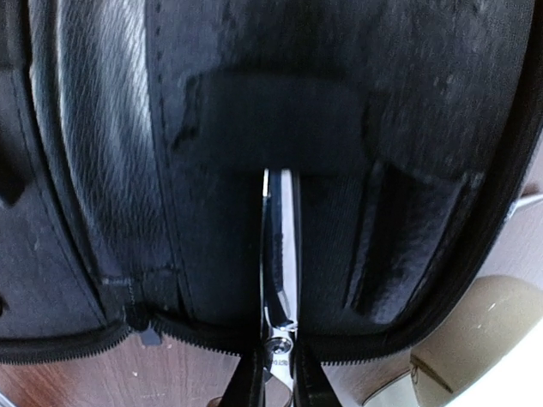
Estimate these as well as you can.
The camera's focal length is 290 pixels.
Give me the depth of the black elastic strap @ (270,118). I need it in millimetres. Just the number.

61

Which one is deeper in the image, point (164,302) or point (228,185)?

point (164,302)

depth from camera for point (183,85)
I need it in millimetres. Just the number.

59

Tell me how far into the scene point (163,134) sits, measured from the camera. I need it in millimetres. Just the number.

64

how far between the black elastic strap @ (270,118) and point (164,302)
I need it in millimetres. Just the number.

71

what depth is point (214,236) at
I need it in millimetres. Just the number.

78

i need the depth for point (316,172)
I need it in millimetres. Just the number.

67

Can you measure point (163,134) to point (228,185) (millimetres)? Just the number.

20

